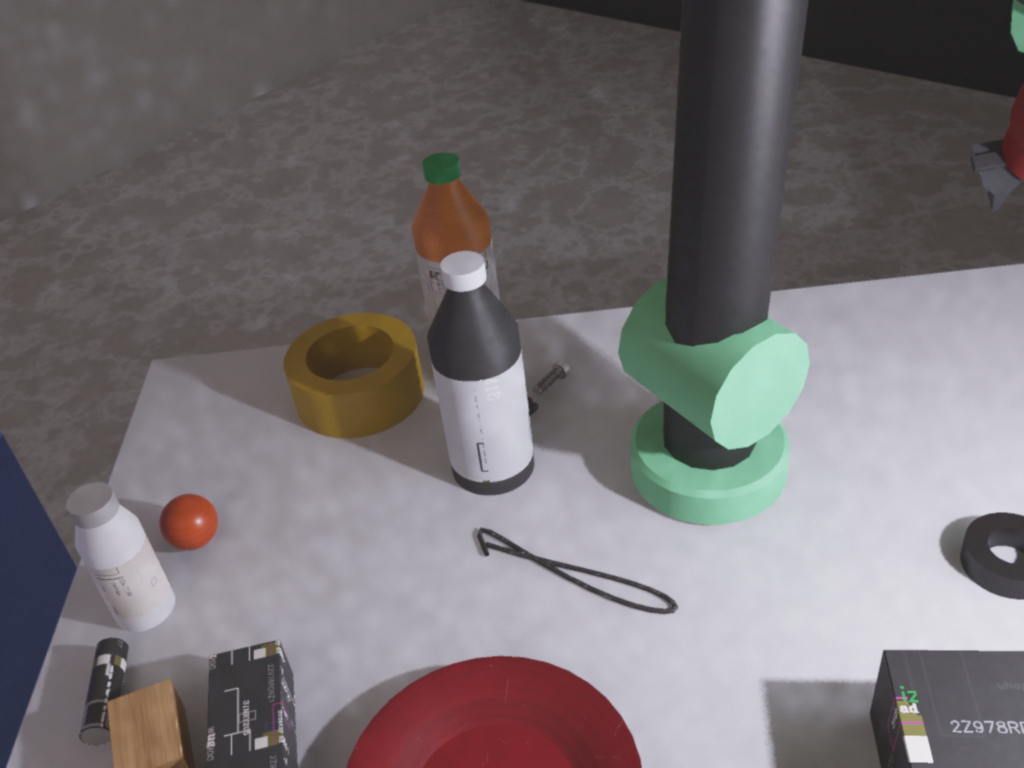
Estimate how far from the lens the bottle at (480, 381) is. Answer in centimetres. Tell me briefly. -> 73 cm, roughly.
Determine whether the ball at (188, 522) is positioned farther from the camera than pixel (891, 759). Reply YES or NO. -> YES
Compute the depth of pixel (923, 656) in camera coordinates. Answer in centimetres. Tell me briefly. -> It's about 58 cm away.
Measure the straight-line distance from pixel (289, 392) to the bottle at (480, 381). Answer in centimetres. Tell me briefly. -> Around 27 cm.
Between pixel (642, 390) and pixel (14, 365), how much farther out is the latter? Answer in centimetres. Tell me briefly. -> Roughly 146 cm.
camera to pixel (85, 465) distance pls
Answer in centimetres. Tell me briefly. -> Estimated at 204 cm.
